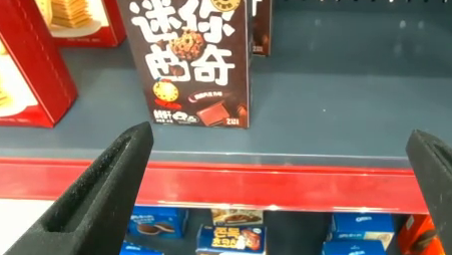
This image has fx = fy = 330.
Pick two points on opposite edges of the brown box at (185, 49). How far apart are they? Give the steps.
True size ≈ 9.4 cm
Edges: (131, 49), (250, 49)
Size in pixels = 250 - 131 = 119 px
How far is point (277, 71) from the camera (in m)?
0.367
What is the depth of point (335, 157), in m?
0.282
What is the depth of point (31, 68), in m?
0.275
